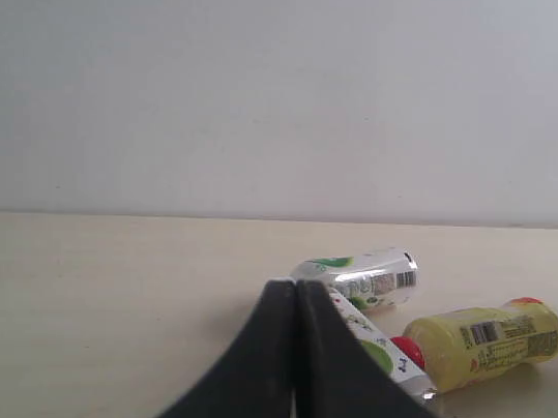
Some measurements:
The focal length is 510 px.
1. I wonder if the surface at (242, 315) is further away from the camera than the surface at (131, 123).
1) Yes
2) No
2
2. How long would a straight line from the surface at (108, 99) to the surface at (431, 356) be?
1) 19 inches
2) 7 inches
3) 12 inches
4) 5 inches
1
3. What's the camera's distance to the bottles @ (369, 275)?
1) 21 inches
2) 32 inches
1
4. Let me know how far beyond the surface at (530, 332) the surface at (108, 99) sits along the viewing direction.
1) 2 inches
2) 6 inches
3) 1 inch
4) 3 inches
2
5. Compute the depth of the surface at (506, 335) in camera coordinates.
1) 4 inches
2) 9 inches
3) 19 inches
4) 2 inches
3
